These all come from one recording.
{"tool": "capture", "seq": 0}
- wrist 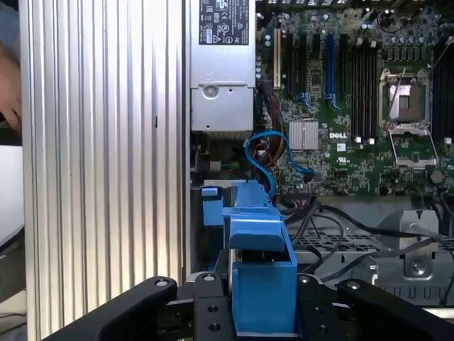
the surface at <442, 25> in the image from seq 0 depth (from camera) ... 16.6 inches
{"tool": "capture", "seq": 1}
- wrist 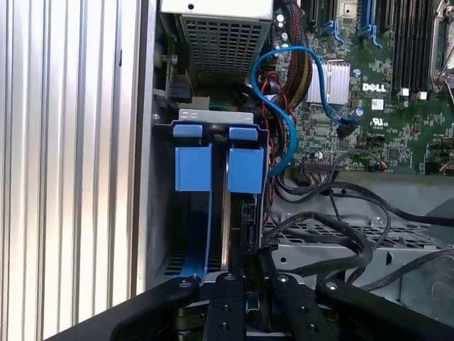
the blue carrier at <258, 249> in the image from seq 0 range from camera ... 4.1 inches
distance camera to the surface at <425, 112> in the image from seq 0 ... 16.7 inches
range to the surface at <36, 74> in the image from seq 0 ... 17.3 inches
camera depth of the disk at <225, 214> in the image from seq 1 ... 6.8 inches
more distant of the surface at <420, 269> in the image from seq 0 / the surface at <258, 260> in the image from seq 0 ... The surface at <420, 269> in the image from seq 0
